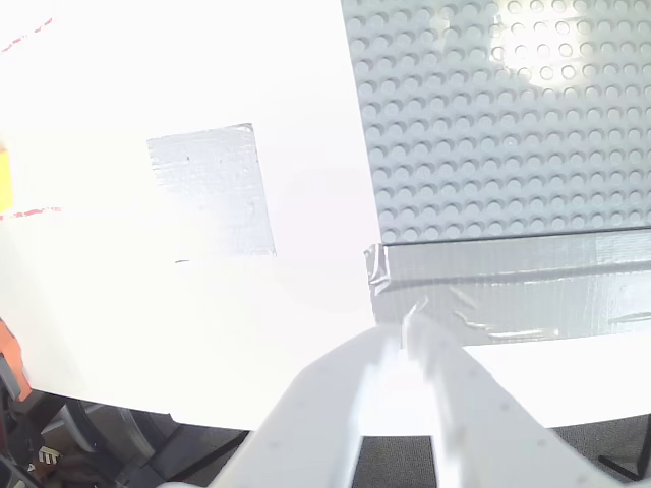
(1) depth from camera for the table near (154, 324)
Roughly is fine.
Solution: Approx. 26 centimetres
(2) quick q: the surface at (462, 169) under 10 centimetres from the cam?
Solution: No
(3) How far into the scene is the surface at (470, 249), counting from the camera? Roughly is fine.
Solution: Approx. 21 centimetres
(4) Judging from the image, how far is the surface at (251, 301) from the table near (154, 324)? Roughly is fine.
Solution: Approx. 6 centimetres
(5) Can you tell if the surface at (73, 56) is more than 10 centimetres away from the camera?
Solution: Yes
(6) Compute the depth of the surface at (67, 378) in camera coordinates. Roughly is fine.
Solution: Approx. 30 centimetres
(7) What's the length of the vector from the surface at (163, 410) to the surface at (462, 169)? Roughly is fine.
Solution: Approx. 21 centimetres
